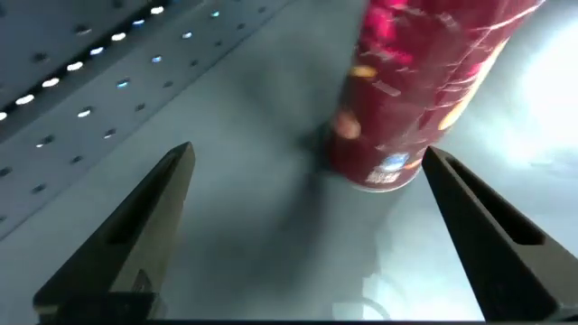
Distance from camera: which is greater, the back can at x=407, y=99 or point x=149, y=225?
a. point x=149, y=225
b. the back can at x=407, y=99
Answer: b
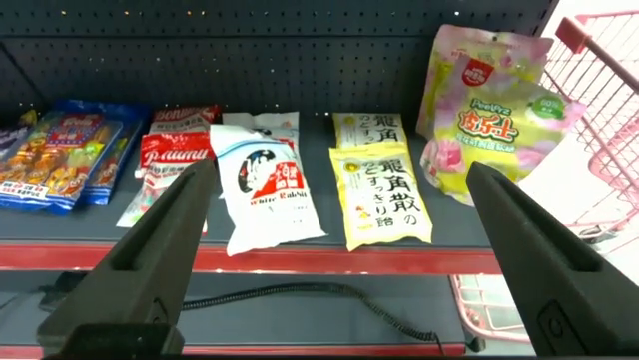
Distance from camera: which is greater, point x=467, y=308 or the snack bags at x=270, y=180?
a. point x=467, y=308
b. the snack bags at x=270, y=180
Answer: a
